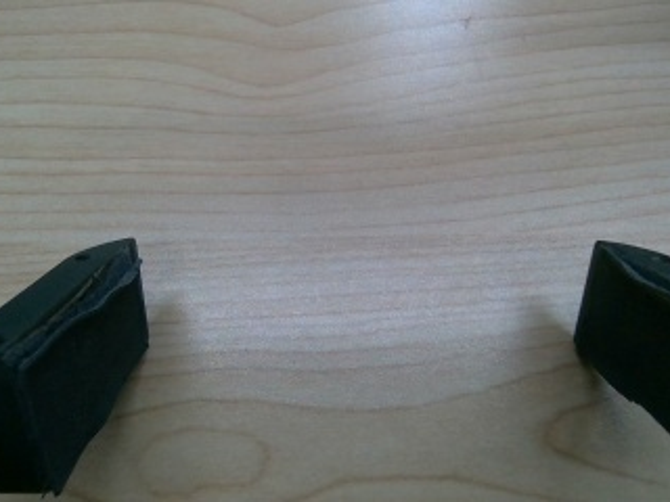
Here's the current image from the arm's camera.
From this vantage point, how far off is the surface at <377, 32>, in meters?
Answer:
About 0.151 m
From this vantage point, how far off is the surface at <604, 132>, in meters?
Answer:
About 0.134 m
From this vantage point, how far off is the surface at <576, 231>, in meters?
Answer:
About 0.119 m
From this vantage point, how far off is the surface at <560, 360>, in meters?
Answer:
About 0.104 m
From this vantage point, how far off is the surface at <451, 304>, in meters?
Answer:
About 0.109 m
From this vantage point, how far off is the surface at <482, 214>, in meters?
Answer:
About 0.120 m
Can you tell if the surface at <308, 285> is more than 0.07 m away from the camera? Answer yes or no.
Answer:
Yes
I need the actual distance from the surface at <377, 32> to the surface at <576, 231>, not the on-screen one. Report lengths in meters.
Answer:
About 0.088 m
